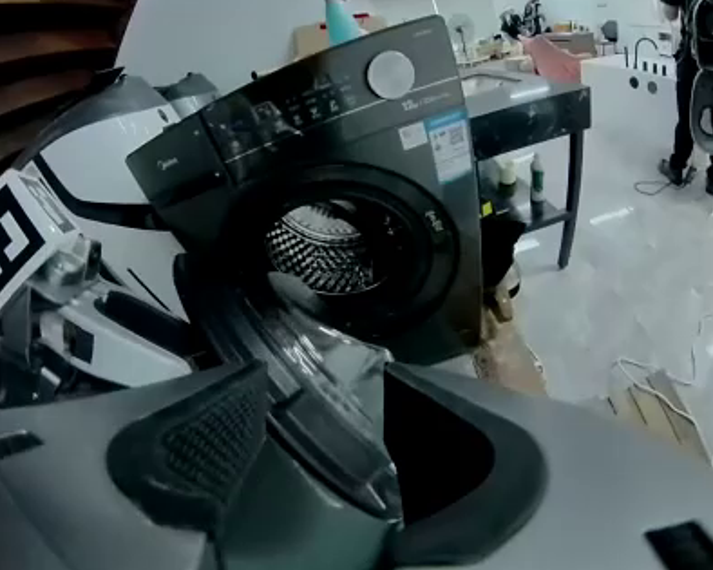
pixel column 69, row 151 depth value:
41.7 cm
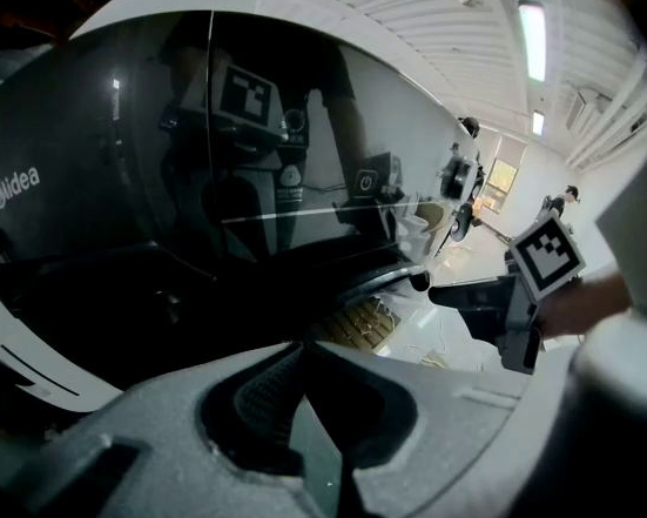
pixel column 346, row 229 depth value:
12.5 cm
